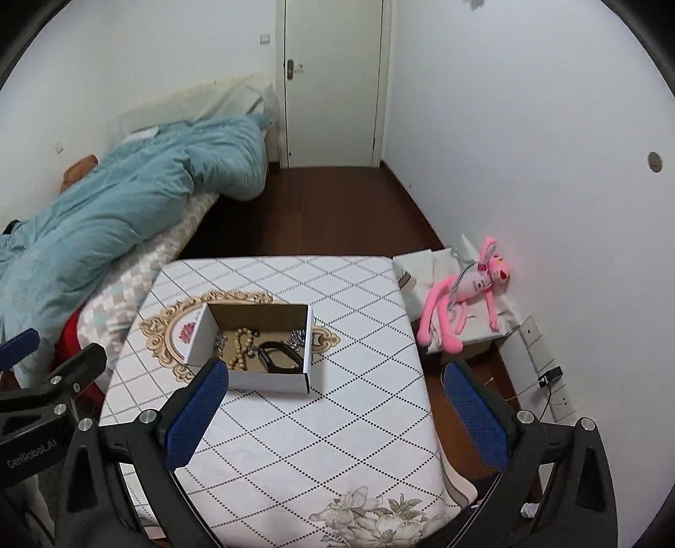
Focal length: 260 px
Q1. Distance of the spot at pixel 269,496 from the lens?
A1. 0.251 meters.

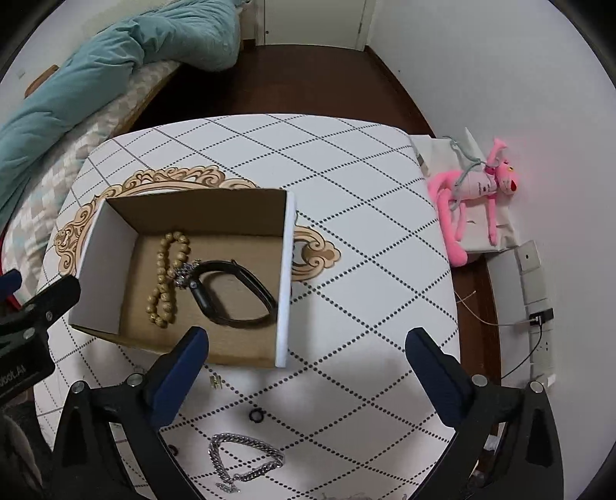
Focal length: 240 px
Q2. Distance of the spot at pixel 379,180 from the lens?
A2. 0.266 meters.

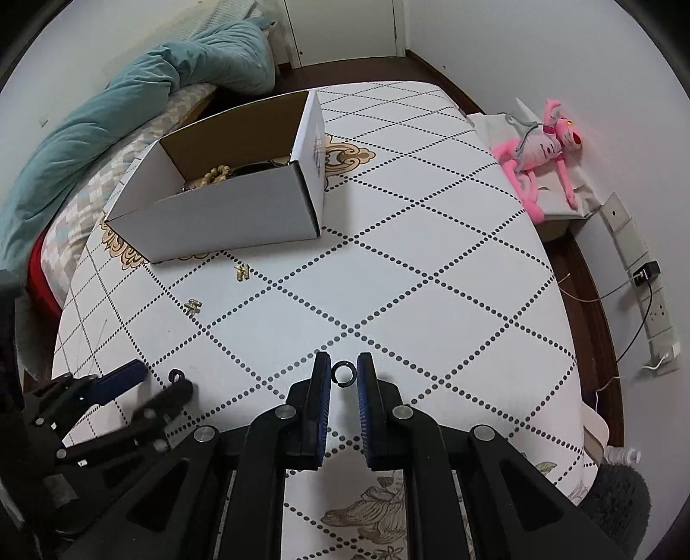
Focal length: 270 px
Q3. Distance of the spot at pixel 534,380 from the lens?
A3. 0.130 meters.

